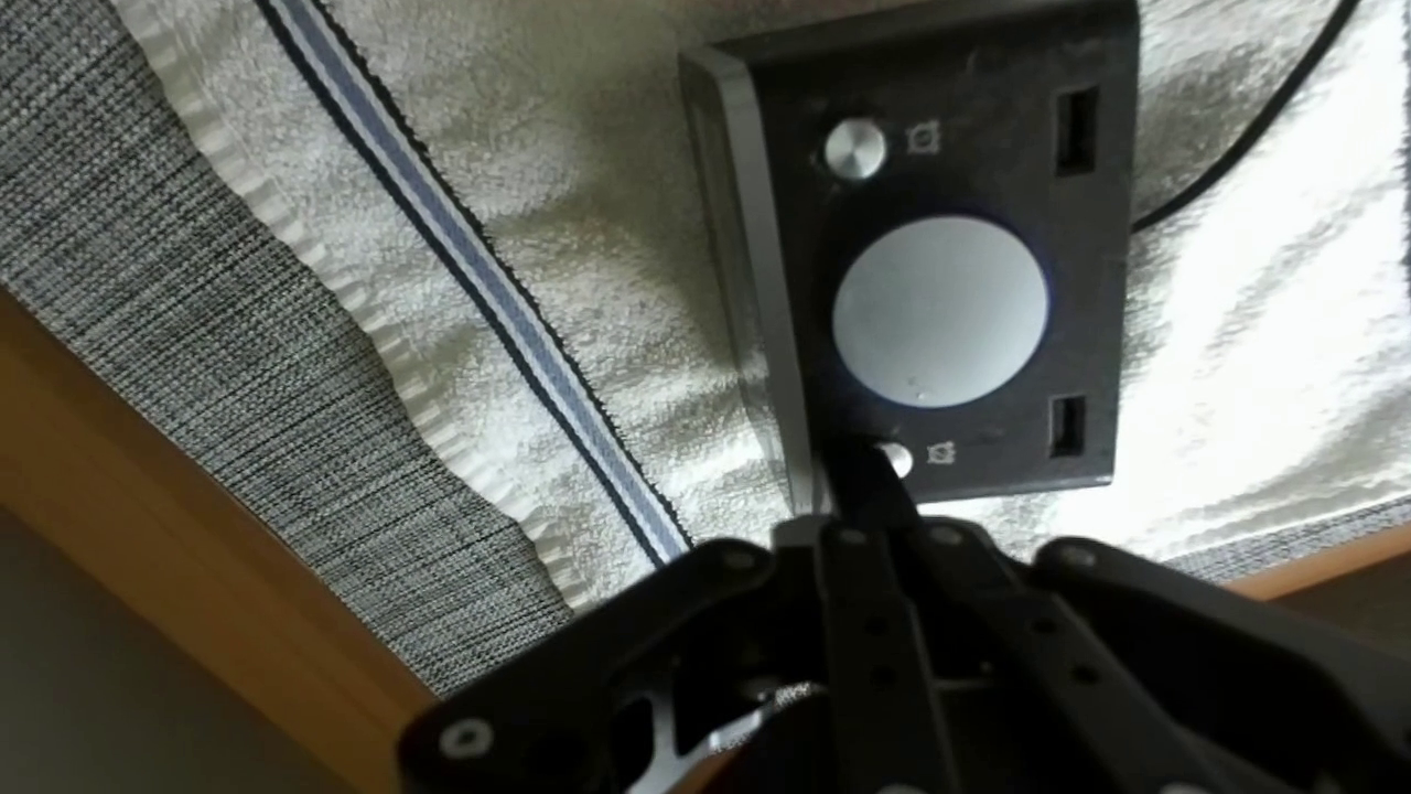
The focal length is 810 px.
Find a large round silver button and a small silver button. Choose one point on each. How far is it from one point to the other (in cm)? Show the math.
Large round silver button: pixel (939, 312), depth ≈ 14.9 cm
Small silver button: pixel (855, 150), depth ≈ 13.8 cm
Difference in the image plane ≈ 3.2 cm
Depth difference = 14.9 − 13.8 = 1.1 cm
Total distance = √(difference in the image plane² + depth difference²) = √(3.2² + 1.1²) = 3.4 cm
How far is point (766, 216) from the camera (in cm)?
14.7
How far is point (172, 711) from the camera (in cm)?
31.3
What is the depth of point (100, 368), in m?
0.255
